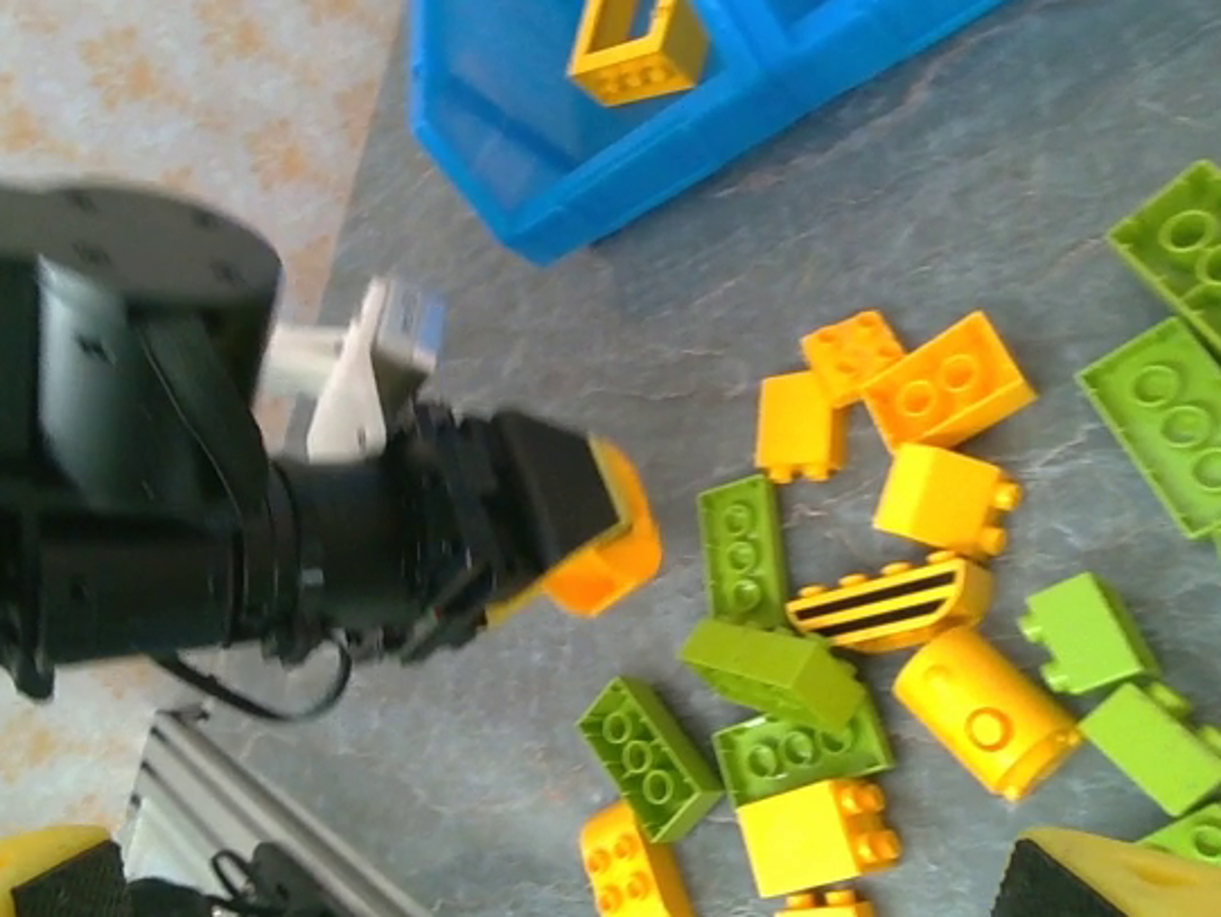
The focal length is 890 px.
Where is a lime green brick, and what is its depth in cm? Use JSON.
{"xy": [630, 732], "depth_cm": 37.1}
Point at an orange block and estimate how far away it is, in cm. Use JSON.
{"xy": [642, 897], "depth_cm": 35.2}
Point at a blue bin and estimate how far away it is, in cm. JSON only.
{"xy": [536, 118], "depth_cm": 47.2}
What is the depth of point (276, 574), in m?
0.248
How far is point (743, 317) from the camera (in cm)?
40.0
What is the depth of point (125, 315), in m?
0.176
